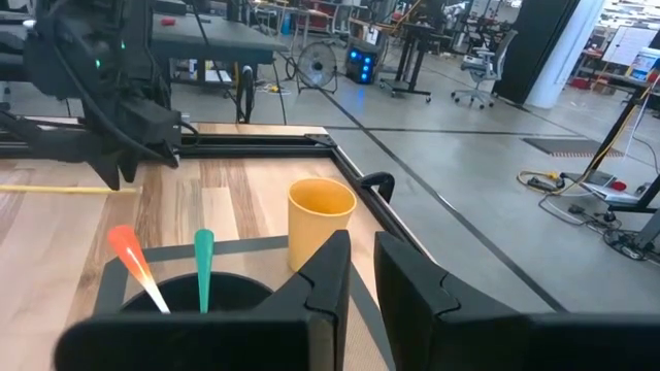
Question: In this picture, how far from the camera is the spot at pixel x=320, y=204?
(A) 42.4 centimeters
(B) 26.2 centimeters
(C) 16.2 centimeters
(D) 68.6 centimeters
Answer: A

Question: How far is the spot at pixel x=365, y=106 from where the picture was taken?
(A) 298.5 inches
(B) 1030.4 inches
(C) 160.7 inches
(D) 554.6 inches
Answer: C

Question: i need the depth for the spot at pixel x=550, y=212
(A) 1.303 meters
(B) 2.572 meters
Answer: B

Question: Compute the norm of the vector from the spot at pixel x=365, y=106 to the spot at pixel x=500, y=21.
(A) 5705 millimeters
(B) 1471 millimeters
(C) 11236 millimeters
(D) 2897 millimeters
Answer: D

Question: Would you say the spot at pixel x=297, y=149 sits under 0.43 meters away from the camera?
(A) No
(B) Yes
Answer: A

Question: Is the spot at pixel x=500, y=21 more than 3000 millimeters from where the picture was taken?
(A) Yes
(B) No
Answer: A

